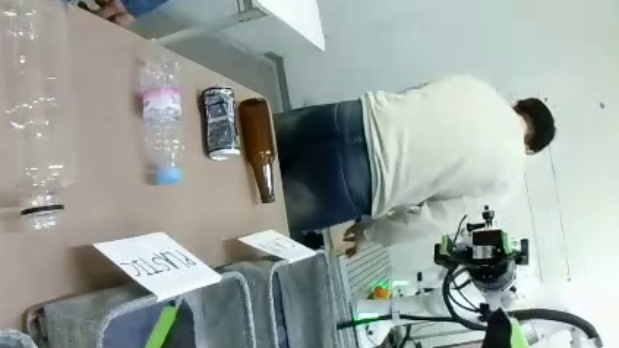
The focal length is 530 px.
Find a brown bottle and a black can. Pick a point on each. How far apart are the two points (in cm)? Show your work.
Brown bottle: pixel (253, 111), depth ≈ 89.6 cm
Black can: pixel (221, 141), depth ≈ 77.8 cm
Offset across the image ≈ 7.4 cm
Depth offset = 89.6 − 77.8 = 11.8 cm
Distance = √(offset across the image² + depth offset²) = √(7.4² + 11.8²) = 13.9 cm
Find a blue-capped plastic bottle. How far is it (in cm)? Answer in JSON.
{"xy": [163, 108], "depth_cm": 64.3}
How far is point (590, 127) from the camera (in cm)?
246.5
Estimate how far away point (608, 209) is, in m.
2.417
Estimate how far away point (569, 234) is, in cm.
250.2
